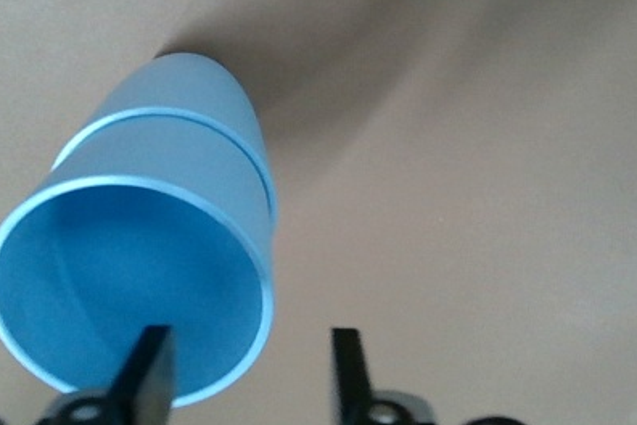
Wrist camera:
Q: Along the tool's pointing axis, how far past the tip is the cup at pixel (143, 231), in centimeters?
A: around 8.4 centimeters
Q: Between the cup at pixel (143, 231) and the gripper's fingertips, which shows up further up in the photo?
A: the cup at pixel (143, 231)
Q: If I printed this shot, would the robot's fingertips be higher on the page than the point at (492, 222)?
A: no
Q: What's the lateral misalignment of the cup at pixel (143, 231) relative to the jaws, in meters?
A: left: 0.049 meters
